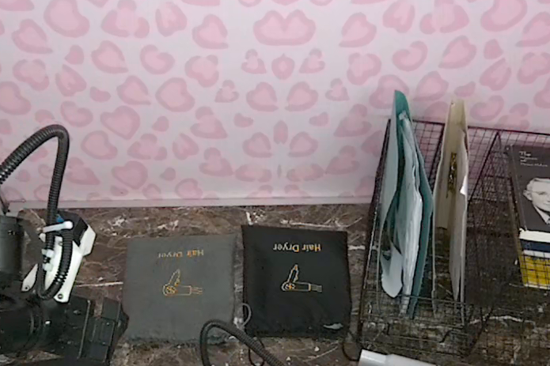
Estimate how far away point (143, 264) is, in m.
1.140
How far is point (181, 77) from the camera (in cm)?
105.9
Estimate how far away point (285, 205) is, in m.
1.240
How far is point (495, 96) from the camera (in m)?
1.085
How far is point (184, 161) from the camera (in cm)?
120.0
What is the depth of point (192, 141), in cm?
116.2
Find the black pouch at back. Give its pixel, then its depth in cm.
(294, 280), 110.5 cm
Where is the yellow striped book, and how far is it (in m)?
(540, 262), 0.984 m
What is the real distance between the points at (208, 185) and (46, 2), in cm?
46.2
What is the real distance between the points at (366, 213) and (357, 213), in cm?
1.8
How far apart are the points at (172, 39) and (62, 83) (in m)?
0.222
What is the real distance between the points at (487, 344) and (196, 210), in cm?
61.6
